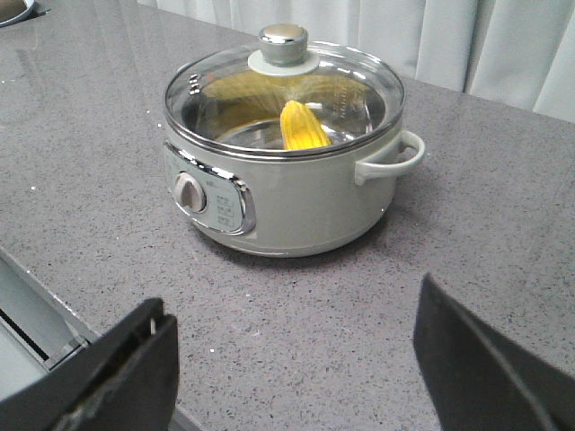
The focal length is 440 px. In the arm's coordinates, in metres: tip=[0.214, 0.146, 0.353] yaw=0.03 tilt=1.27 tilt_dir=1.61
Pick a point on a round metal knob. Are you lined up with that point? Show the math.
Round metal knob: at (282, 40)
Going straight down, the gripper lands: below the image
Offset right in the image ~ -0.008 m
Offset up in the image ~ 0.331 m
Image right, in the arm's axes = (cos(yaw), sin(yaw)) = (cos(0.03), sin(0.03)) = (1.000, 0.030)
Image up, in the arm's axes = (-sin(yaw), cos(yaw)) = (-0.030, 1.000)
Move = offset right * image right + offset up * image up = -0.008 * (1.000, 0.030) + 0.331 * (-0.030, 1.000) = (-0.018, 0.331) m
Target = tip + move = (0.214, 0.146) + (-0.018, 0.331) = (0.196, 0.477) m
Distance to move = sqrt((-0.018)**2 + 0.331**2) = 0.331 m
Lined up (within 0.02 m)? 0.331 >= 0.02, so no
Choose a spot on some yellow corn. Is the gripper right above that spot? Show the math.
Yellow corn: at (302, 132)
Going straight down, the gripper lands: below the image
Offset right in the image ~ 0.009 m
Offset up in the image ~ 0.342 m
Image right, in the arm's axes = (cos(yaw), sin(yaw)) = (cos(0.03), sin(0.03)) = (1.000, 0.030)
Image up, in the arm's axes = (-sin(yaw), cos(yaw)) = (-0.030, 1.000)
Move = offset right * image right + offset up * image up = 0.009 * (1.000, 0.030) + 0.342 * (-0.030, 1.000) = (-0.001, 0.342) m
Target = tip + move = (0.214, 0.146) + (-0.001, 0.342) = (0.213, 0.488) m
Distance to move = sqrt((-0.001)**2 + 0.342**2) = 0.342 m
Lined up (within 0.02 m)? 0.342 >= 0.02, so no
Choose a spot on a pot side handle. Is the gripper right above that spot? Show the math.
Pot side handle: at (366, 170)
Going straight down, the gripper lands: below the image
Offset right in the image ~ 0.060 m
Offset up in the image ~ 0.242 m
Image right, in the arm's axes = (cos(yaw), sin(yaw)) = (cos(0.03), sin(0.03)) = (1.000, 0.030)
Image up, in the arm's axes = (-sin(yaw), cos(yaw)) = (-0.030, 1.000)
Move = offset right * image right + offset up * image up = 0.060 * (1.000, 0.030) + 0.242 * (-0.030, 1.000) = (0.053, 0.244) m
Target = tip + move = (0.214, 0.146) + (0.053, 0.244) = (0.267, 0.390) m
Distance to move = sqrt(0.053**2 + 0.244**2) = 0.250 m
Lined up (within 0.02 m)? 0.250 >= 0.02, so no
